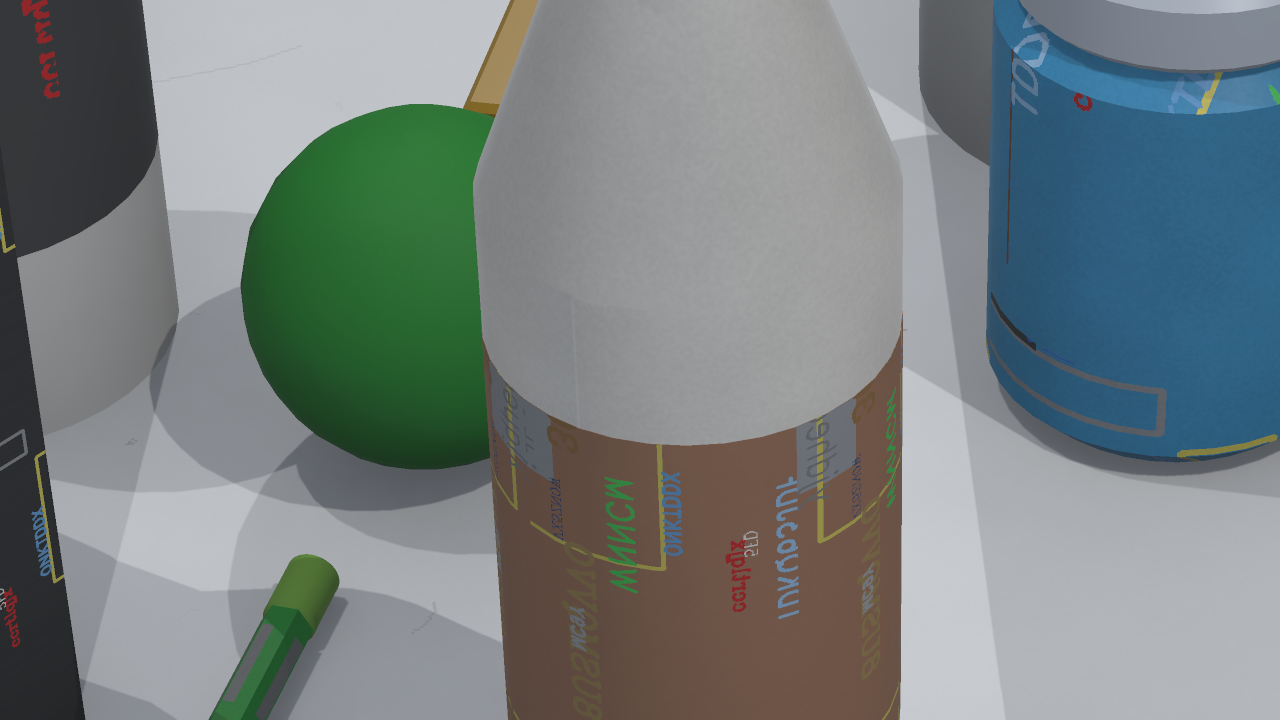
I want to know how far point (1269, 253) is from the camera.
[a] 73 centimeters
[b] 45 centimeters
Answer: a
depth from camera for point (1026, 518)
[a] 40 centimeters
[b] 76 centimeters
[c] 143 centimeters
Answer: b
If I'm looking through this camera, how far away is the ball at (376, 287)?
[a] 219 centimeters
[b] 42 centimeters
[c] 73 centimeters
[d] 126 centimeters
Answer: c
Report the depth value at point (660, 295).
[a] 122 centimeters
[b] 27 centimeters
[c] 58 centimeters
[d] 260 centimeters
Answer: c
how far away is point (1045, 406) from the camera in this shot
[a] 76 centimeters
[b] 111 centimeters
Answer: a
Tell me the distance from the viewpoint to point (95, 234).
[a] 77 centimeters
[b] 110 centimeters
Answer: a
